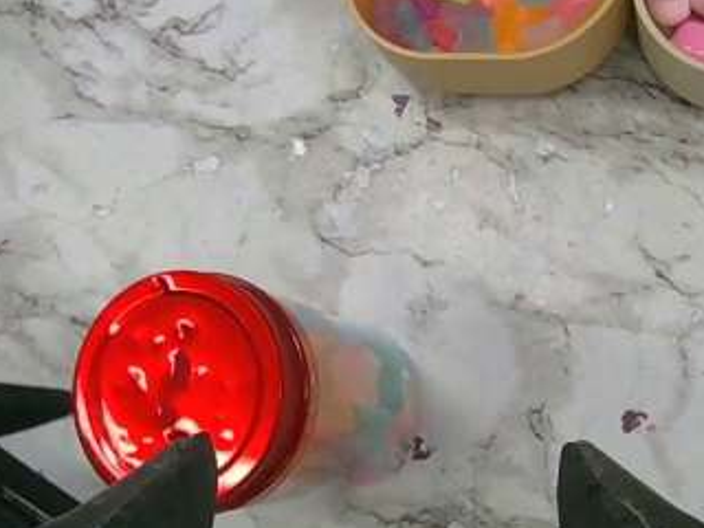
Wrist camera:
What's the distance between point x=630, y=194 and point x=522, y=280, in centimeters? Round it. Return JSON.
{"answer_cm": 5}

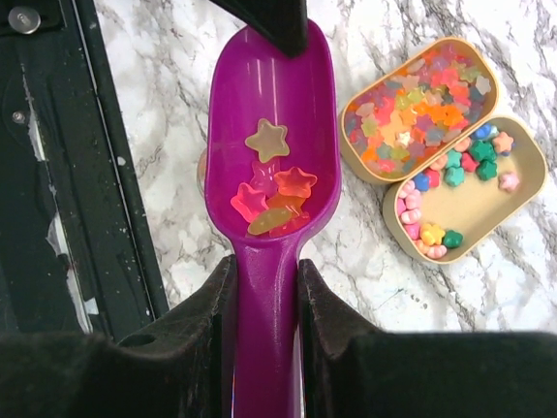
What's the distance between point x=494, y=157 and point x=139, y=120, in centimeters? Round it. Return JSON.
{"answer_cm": 40}

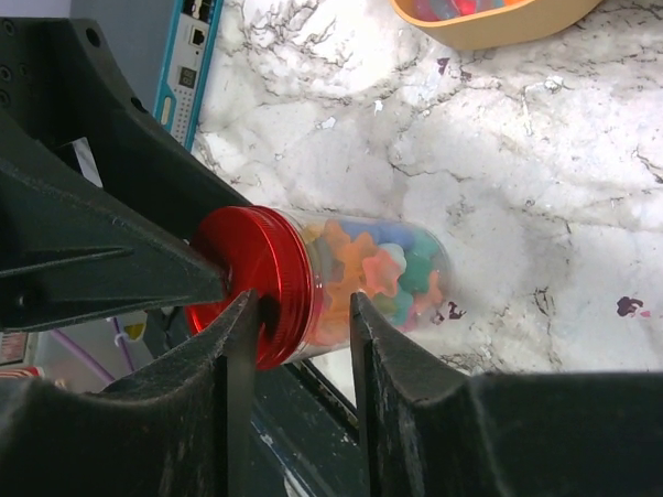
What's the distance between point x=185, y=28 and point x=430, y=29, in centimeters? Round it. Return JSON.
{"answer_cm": 26}

